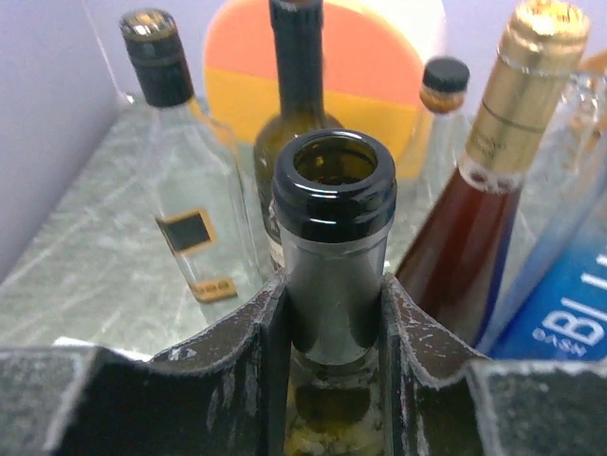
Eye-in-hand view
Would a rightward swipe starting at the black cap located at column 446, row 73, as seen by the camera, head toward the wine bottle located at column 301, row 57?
No.
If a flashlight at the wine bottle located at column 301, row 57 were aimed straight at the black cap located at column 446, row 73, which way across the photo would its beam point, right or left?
Right.
